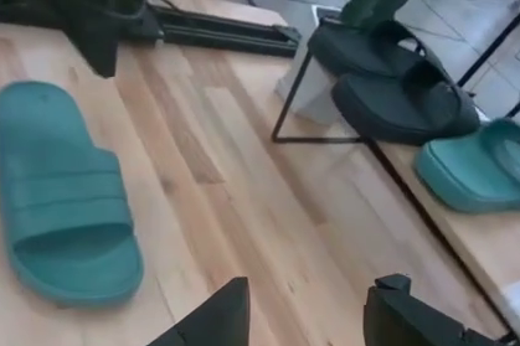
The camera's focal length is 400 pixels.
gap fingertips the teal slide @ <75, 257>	279 mm
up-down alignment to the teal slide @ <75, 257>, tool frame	88 mm down
